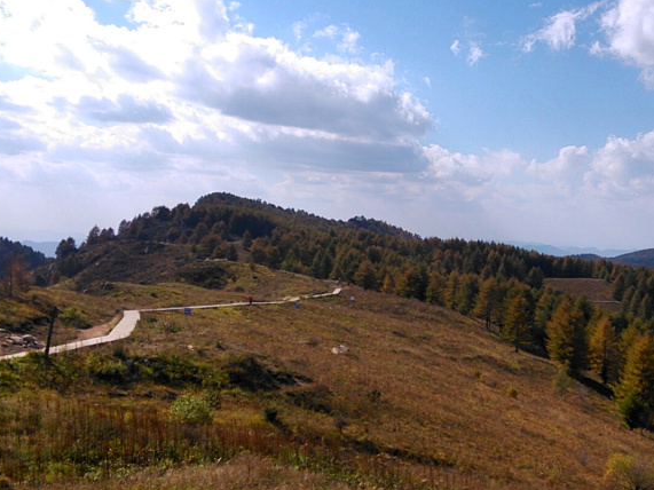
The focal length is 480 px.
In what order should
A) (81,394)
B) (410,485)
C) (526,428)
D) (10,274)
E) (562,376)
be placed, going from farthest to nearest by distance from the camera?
(562,376) → (10,274) → (526,428) → (81,394) → (410,485)

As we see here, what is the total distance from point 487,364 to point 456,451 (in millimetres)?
33463

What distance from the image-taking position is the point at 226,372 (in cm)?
2479

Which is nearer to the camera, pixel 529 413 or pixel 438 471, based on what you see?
pixel 438 471

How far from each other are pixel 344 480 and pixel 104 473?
538 centimetres

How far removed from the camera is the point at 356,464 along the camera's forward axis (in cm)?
1429

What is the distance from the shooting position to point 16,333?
88.8 ft

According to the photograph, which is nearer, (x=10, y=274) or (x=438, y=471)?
(x=438, y=471)

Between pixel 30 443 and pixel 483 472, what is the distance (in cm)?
1414

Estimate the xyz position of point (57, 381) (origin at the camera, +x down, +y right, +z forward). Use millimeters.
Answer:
(5270, -9821, 20531)

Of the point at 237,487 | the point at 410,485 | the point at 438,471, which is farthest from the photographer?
the point at 438,471

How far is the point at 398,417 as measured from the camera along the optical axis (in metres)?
23.4

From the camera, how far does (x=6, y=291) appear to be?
35137mm

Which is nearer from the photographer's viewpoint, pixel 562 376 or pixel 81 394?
pixel 81 394

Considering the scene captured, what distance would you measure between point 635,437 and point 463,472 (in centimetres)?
3135

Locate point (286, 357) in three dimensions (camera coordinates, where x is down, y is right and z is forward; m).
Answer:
(6.99, -2.13, 30.28)

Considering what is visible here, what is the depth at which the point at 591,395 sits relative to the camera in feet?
179

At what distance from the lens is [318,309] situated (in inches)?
2341

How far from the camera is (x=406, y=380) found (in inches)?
1281

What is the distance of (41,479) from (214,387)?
12565mm

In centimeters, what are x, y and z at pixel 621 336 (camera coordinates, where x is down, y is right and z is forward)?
(1379, 4399, 6427)

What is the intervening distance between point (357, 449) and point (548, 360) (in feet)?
199

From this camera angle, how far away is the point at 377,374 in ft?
104
